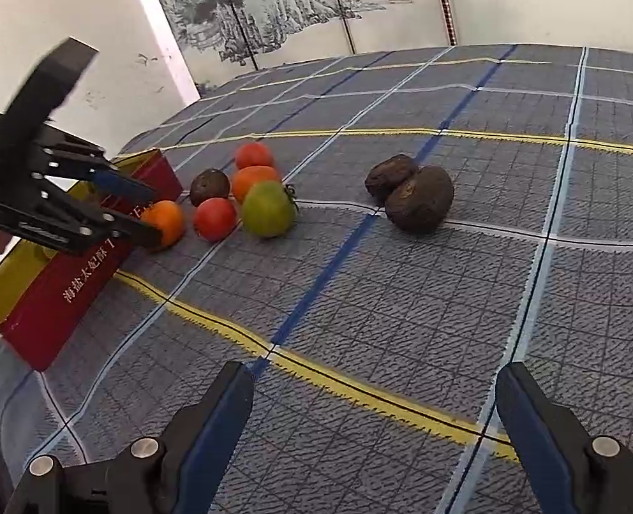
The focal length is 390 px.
Operator: Compute the depth of the blue-grey plaid cloth at (567, 277) in camera coordinates. Give it in mm.
Robot: 152 millimetres
Operator: The tin at (51, 290) and the surface at (473, 73): which of them is farther from the lens?
Robot: the surface at (473, 73)
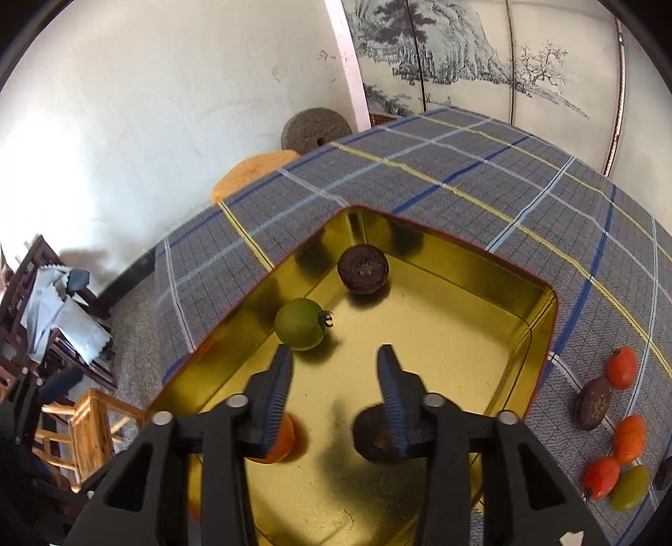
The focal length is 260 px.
Operator: Compute the depth of the surface at (520, 395) in camera coordinates. Give it in mm.
Robot: 106 millimetres
Operator: The surface at (235, 177) and the tin at (474, 290): which of them is farther from the lens?
Robot: the surface at (235, 177)
